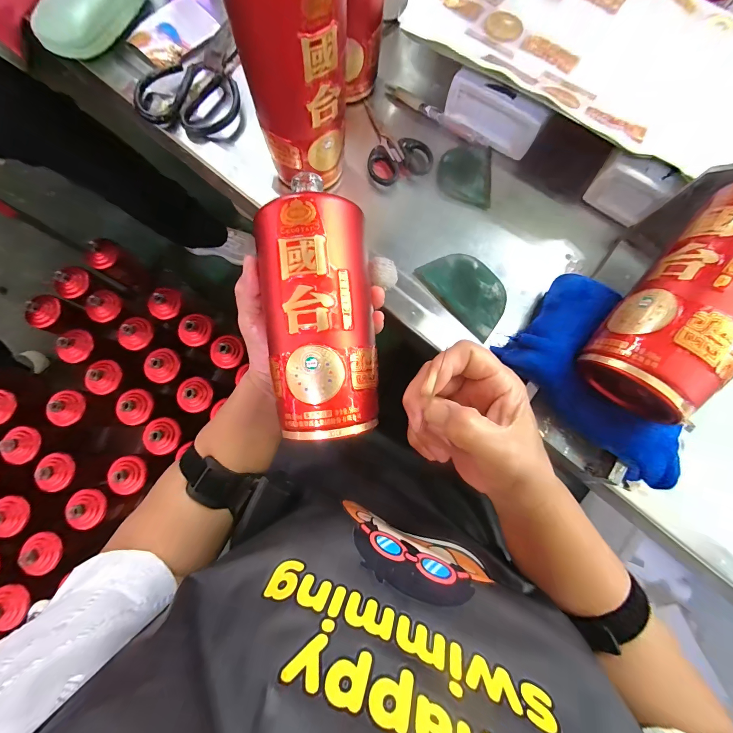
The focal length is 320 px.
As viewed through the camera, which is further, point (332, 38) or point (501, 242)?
point (501, 242)

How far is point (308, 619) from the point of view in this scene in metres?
0.160

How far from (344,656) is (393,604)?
3.7 cm

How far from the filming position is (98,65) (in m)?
0.363

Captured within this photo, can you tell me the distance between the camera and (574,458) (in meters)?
0.274

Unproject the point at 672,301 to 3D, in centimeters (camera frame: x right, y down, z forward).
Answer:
(20.2, -4.3, 21.0)

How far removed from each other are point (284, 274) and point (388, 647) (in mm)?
214

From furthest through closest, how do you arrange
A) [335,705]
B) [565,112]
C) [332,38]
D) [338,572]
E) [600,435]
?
1. [565,112]
2. [600,435]
3. [332,38]
4. [338,572]
5. [335,705]

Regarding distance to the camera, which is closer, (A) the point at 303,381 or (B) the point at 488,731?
(B) the point at 488,731

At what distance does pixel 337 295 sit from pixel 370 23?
12.08 inches

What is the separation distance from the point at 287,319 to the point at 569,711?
25.2cm

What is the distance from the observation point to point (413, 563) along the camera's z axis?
0.203 m

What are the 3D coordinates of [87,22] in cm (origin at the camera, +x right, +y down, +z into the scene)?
(-30.5, -37.6, 34.8)

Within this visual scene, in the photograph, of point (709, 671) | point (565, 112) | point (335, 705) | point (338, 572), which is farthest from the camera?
point (709, 671)

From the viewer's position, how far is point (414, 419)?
0.207m

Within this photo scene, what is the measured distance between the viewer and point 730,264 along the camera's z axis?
201mm

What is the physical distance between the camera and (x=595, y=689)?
167mm

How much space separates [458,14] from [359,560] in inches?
20.54

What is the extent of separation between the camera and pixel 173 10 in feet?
1.251

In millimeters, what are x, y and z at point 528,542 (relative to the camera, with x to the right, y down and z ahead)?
(115, 125, 227)

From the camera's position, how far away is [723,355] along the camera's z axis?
7.72 inches

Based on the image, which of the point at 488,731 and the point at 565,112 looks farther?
the point at 565,112

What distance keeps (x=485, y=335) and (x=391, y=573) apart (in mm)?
219
